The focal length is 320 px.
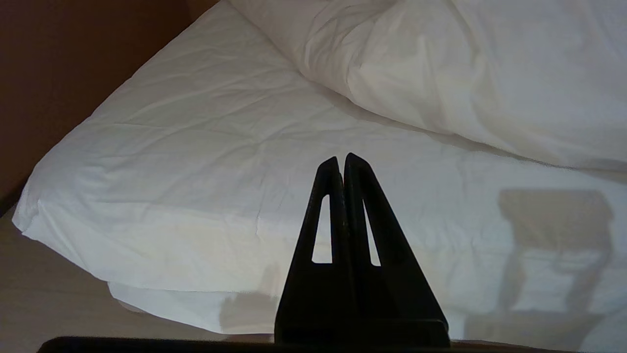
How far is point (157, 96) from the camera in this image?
62.5cm

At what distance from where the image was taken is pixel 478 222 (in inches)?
16.82

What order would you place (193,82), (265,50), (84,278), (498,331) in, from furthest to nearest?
1. (84,278)
2. (265,50)
3. (193,82)
4. (498,331)

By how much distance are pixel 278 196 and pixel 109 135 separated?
324mm

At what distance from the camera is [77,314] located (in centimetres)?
89.0

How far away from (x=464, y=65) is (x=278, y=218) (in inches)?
14.14

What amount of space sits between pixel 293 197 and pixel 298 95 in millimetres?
257

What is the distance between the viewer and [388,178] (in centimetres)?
46.7

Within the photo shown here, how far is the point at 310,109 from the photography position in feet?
1.94

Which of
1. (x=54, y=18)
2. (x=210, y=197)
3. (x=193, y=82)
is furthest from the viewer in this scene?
(x=54, y=18)

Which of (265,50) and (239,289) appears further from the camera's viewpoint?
(265,50)

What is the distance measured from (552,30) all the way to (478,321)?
43.9 cm

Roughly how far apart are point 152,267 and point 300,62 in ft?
1.58

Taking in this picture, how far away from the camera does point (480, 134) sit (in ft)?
1.70

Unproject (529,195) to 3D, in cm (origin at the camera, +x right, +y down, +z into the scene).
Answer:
(30.1, 2.1, 44.4)

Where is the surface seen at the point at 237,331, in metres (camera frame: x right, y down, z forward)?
(-0.134, 0.264, 0.564)

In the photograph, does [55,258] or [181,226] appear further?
[55,258]

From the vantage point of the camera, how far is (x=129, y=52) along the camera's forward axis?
69.04 inches

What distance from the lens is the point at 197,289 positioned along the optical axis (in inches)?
22.20

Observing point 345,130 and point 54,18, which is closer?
point 345,130

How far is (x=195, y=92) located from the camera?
634 millimetres

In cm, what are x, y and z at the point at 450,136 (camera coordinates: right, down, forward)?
(22.7, -7.4, 52.9)

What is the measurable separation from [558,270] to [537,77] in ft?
0.89
